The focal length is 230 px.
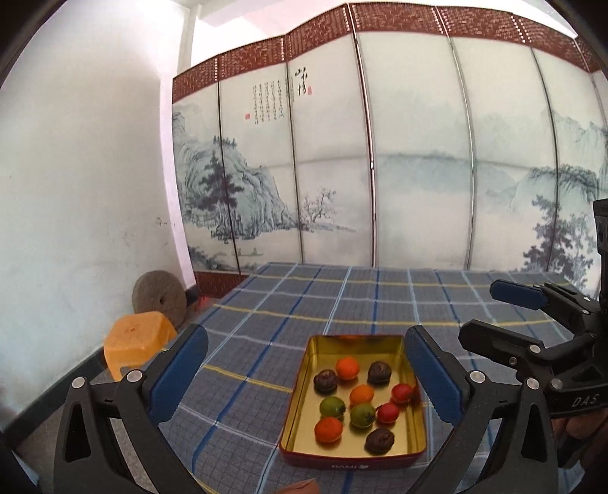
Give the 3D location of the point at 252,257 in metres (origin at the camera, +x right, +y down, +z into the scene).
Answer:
(-0.365, -0.001, 1.585)

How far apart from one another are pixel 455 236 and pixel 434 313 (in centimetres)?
65.2

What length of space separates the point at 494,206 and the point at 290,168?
1131 mm

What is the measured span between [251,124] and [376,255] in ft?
3.558

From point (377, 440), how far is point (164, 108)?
2.202 metres

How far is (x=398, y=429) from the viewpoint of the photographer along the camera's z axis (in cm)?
24.4

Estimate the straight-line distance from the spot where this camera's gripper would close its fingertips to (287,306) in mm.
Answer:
489

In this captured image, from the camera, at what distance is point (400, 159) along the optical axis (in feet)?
3.039

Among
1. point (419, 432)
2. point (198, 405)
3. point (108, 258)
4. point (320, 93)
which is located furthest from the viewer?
point (108, 258)

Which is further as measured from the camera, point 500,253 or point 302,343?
point 500,253

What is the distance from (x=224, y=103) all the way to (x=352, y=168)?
0.998 meters

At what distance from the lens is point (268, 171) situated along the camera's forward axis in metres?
1.347

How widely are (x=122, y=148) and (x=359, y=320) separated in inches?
69.86

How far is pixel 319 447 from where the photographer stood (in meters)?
0.237

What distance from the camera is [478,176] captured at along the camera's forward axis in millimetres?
812

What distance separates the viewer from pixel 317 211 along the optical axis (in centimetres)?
127.9

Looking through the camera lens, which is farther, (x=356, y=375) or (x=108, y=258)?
(x=108, y=258)

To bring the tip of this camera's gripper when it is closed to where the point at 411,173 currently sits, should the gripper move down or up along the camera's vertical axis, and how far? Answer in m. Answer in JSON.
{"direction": "up", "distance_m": 0.413}

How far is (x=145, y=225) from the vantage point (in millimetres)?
1432

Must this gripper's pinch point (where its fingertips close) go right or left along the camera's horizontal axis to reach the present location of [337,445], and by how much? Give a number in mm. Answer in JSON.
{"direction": "right", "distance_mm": 43}

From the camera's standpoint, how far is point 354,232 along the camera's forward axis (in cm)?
116.4

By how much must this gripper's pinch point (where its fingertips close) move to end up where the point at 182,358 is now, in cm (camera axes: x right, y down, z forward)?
(-5.1, 0.8, -4.9)

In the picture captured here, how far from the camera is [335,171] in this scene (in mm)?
1125

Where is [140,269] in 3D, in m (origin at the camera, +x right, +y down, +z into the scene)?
(-1.206, 0.088, 1.399)

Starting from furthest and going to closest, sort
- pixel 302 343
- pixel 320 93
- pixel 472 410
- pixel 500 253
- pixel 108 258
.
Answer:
pixel 108 258
pixel 320 93
pixel 500 253
pixel 302 343
pixel 472 410

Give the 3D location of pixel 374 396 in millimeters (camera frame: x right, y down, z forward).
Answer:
(109, 219, 312)

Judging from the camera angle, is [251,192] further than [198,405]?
Yes
